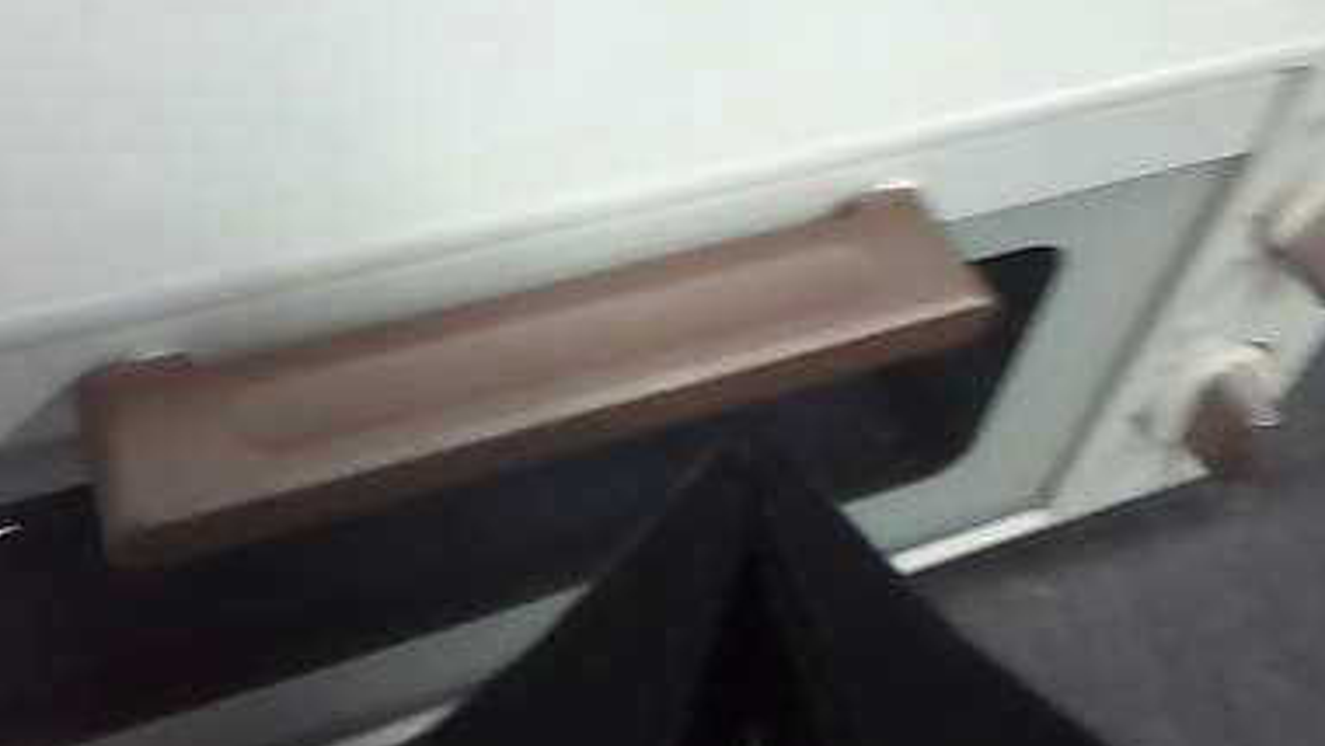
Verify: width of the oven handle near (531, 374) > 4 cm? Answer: no
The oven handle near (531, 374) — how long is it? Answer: Maybe 13.2 cm.
